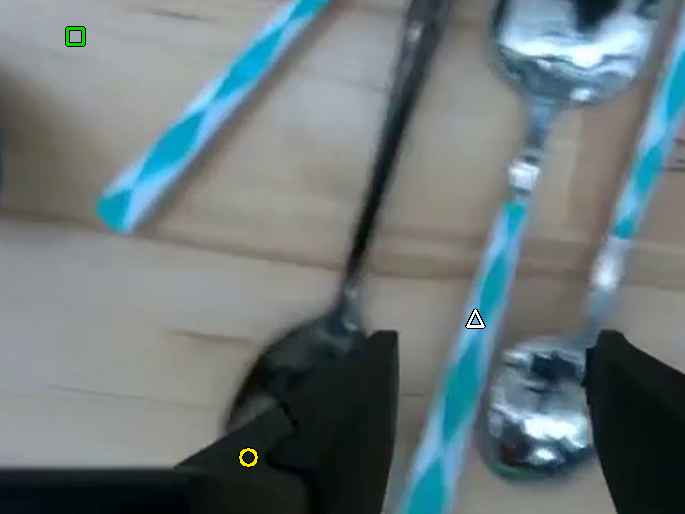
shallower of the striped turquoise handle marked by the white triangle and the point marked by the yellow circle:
the point marked by the yellow circle
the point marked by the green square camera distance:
171 millimetres
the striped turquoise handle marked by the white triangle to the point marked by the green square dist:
134 millimetres
